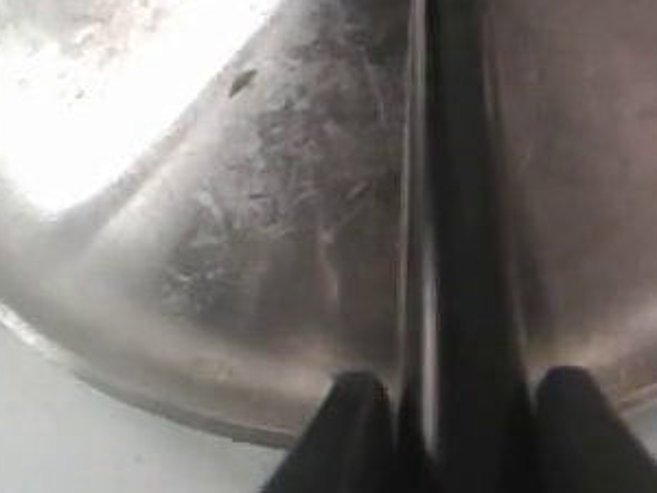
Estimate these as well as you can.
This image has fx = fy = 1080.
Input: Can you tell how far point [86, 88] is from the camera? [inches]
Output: 9.8 inches
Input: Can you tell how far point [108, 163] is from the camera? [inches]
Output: 9.5 inches
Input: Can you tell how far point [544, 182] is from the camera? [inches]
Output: 8.9 inches
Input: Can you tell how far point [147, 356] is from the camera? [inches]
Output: 8.8 inches
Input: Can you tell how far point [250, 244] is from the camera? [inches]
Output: 9.1 inches
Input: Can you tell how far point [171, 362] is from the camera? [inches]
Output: 8.8 inches
